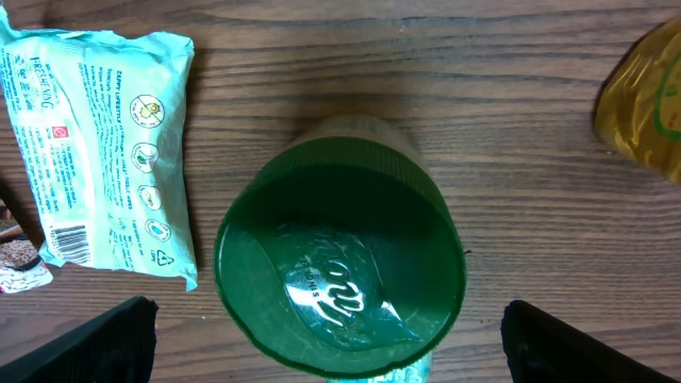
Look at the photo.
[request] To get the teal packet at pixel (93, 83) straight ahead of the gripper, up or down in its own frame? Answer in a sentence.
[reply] You'd move up.
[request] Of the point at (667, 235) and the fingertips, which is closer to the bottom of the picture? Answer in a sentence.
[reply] The fingertips are nearer the bottom of the picture than the point at (667, 235).
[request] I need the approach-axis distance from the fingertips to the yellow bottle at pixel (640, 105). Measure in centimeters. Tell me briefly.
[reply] 5.5 centimeters ahead.
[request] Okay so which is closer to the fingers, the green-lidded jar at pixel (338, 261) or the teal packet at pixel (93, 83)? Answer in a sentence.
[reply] The green-lidded jar is nearer.
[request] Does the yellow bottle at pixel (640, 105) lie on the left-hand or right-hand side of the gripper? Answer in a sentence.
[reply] I'd say right.
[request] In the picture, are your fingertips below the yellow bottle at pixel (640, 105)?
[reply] Yes.
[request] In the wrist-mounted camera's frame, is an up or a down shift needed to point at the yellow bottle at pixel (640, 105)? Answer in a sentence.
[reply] That's a move up.
